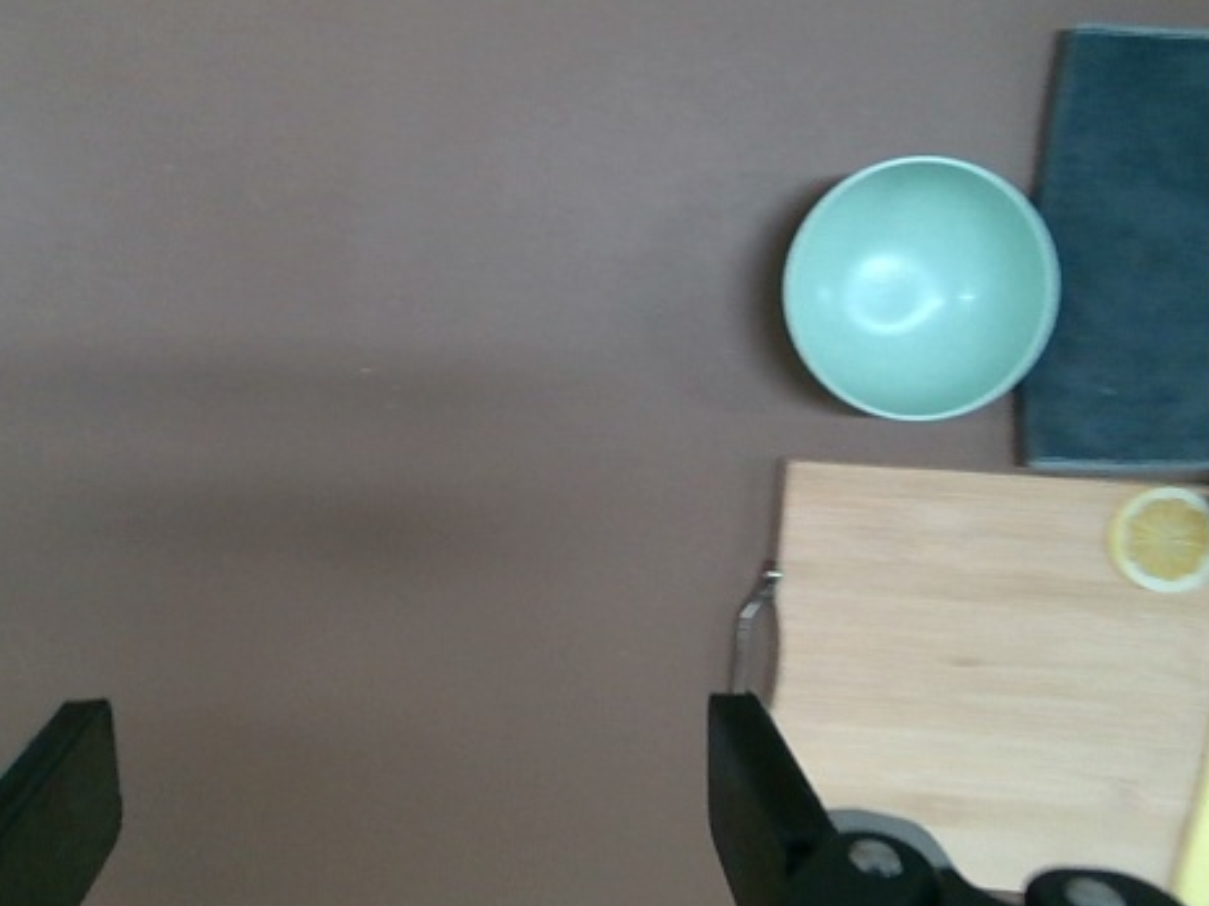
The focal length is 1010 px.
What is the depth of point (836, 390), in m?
0.513
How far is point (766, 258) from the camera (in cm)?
55.9
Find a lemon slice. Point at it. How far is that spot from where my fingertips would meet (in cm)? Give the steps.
Where the fingertips would meet: at (414, 712), depth ≈ 16.4 cm
Lemon slice: at (1163, 530), depth ≈ 54.0 cm
Ahead = object depth − fingertip depth = 54.0 − 16.4 = 37.6 cm
Right of the fingertips ≈ 38.2 cm
Down from the fingertips ≈ 4.0 cm
Total distance = √(ahead² + right² + down²) = √(37.6² + 38.2² + 4.0²) = 53.7 cm
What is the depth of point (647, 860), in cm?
58.7
